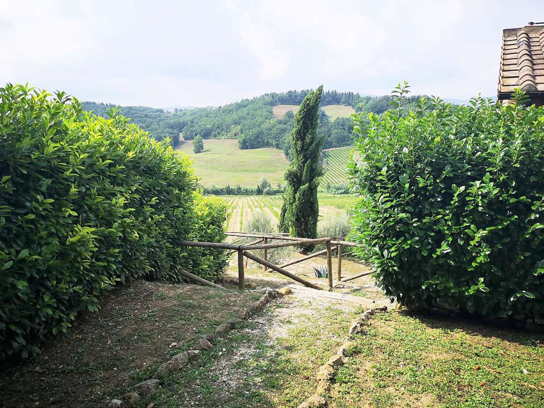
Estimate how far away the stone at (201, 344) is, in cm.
353.3
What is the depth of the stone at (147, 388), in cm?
282.6
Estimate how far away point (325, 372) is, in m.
3.039
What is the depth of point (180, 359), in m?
3.209
